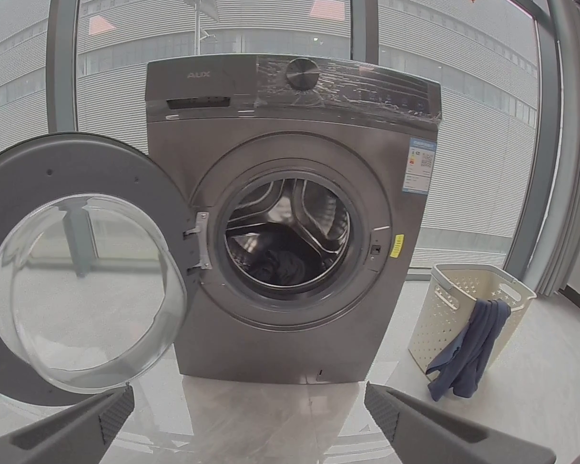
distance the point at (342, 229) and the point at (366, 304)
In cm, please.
Roughly 19.8 cm.

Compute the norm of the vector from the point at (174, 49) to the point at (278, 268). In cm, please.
It's about 117.3 cm.

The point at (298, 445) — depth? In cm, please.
Depth: 50.0 cm.

